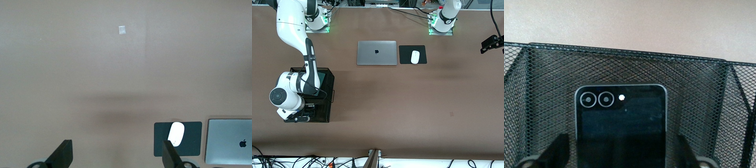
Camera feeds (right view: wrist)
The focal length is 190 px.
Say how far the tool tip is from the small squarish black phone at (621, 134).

It measures 0.7 in.

